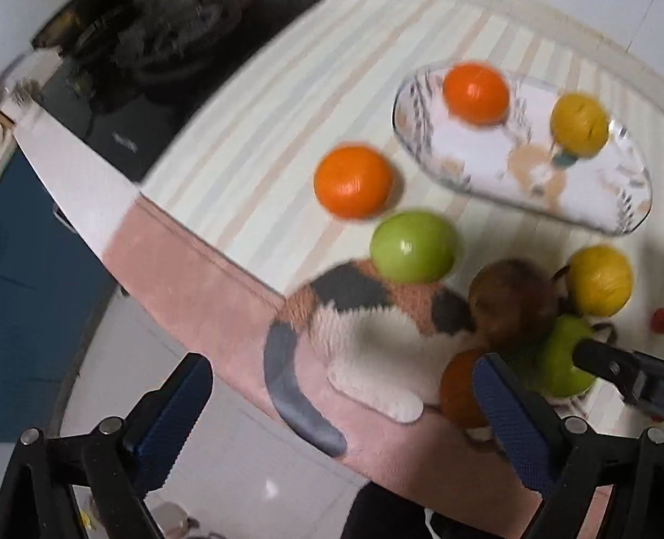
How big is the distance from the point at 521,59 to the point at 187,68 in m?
0.445

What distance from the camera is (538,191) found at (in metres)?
0.249

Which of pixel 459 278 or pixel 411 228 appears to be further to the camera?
pixel 459 278

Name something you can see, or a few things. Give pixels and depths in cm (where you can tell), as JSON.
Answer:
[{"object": "yellow fruit", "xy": [580, 125], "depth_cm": 21.0}, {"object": "gas stove", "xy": [166, 40], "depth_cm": 38.4}, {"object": "oval plate", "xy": [630, 212]}, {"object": "orange", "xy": [353, 183], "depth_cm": 23.6}]

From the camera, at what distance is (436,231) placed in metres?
0.215

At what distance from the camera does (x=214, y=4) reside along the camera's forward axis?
383 mm

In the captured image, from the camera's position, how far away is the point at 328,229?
0.279 meters

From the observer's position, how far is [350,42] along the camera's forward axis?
1.120 feet

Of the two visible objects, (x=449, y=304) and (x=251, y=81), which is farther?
(x=251, y=81)

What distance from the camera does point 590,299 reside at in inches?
7.61

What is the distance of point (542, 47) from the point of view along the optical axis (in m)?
0.302

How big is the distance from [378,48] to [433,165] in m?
0.196

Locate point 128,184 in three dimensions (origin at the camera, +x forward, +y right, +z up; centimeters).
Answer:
(33.6, -24.6, 10.0)

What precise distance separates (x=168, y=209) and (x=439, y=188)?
27.0 centimetres

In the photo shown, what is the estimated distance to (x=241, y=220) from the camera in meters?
0.296

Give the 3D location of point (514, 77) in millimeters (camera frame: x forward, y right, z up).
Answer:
(264, 190, 200)

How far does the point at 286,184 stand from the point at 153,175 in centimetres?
17.0

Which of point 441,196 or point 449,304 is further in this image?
point 441,196
